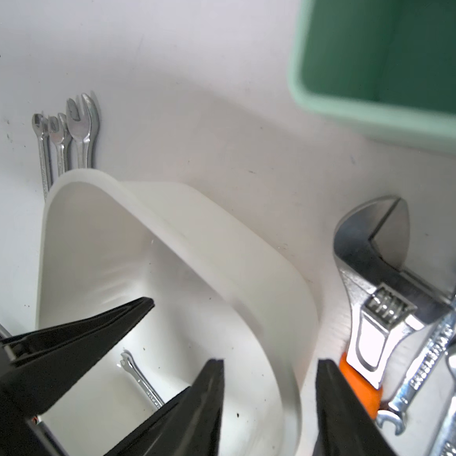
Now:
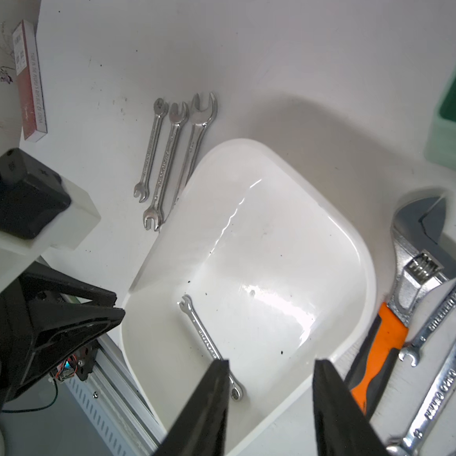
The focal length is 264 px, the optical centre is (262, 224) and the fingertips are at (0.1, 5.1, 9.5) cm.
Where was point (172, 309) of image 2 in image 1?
[113, 369]
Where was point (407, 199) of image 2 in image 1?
[350, 205]
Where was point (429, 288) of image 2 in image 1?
[400, 335]
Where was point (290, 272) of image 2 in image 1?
[223, 320]
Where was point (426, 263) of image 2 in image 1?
[391, 300]
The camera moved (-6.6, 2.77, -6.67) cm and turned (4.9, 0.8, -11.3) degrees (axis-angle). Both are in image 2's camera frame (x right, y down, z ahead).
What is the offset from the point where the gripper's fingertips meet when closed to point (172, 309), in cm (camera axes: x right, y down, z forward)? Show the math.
Match in image 1: (113, 369)
Lens distortion: small
Corrected for the turn = (113, 369) rotated by (-4.9, -0.8, 11.3) degrees = (71, 366)
Shift in x = 71 − 172 = -101 px
Pixels from centre = 71 − 262 = -191 px
Depth = (focal length × move right − pixels from centre × move ahead) / shift = (264 × (-6.6) − (-191) × (-6.67)) / (-101) = (-1742.4 − 1273.97) / (-101) = -3016.37 / (-101) = 29.9 cm
Right of the camera ≈ -10.2 cm
Down from the camera ≈ 8.9 cm
From the fingertips = (right, down, depth) − fingertips = (-10.2, 8.9, 29.9) − (0.1, 5.1, 9.5) = (-10.3, 3.8, 20.4) cm
Between the fingers? no
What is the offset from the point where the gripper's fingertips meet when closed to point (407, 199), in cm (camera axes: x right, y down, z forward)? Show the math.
Match in image 1: (350, 205)
Lens distortion: small
Corrected for the turn = (350, 205) rotated by (-4.9, -0.8, 11.3) degrees = (346, 245)
Shift in x = 346 − 407 = -61 px
Pixels from centre = 346 − 262 = 84 px
Depth = (focal length × move right − pixels from centre × move ahead) / shift = (264 × (-6.6) − 84 × (-6.67)) / (-61) = (-1742.4 − (-560.28)) / (-61) = -1182.12 / (-61) = 19.4 cm
Right of the camera = (x − centre x) × depth / focal length = (407 − 262) × 19.4 / 264 = 10.7 cm
Down from the camera = (y − centre y) × depth / focal length = (199 − 224) × 19.4 / 264 = -1.8 cm
From the fingertips = (right, down, depth) − fingertips = (10.7, -1.8, 19.4) − (0.1, 5.1, 9.5) = (10.6, -6.9, 9.9) cm
Between the fingers? no
